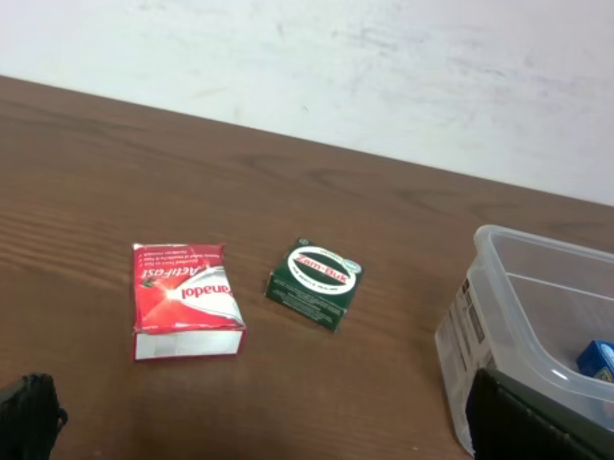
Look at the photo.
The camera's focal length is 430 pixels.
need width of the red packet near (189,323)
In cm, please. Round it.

6 cm

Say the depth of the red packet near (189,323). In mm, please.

267 mm

